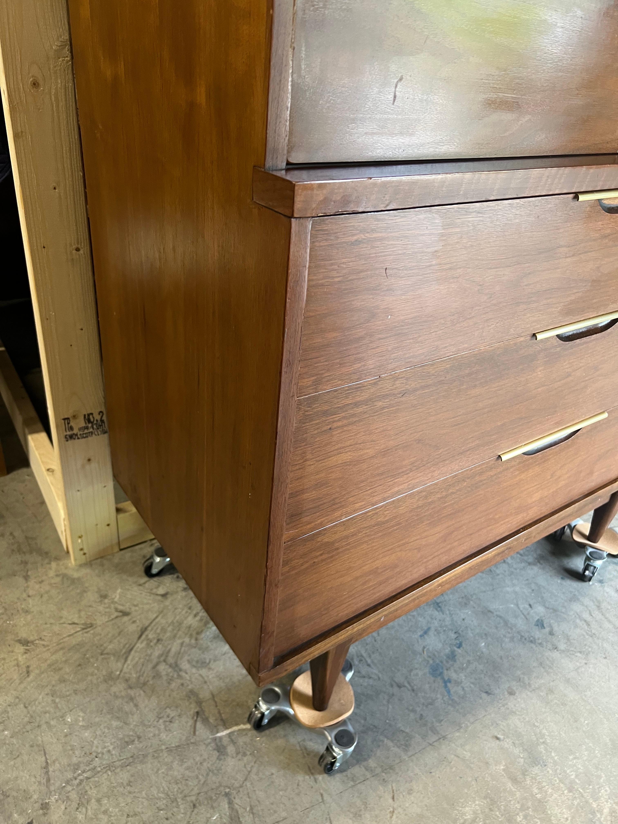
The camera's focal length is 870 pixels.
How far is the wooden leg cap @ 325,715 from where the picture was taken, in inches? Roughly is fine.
50
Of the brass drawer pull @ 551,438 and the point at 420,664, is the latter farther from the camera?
yes
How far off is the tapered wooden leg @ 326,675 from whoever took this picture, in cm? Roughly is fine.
122
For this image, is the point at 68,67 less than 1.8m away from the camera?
yes
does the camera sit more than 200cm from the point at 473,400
no
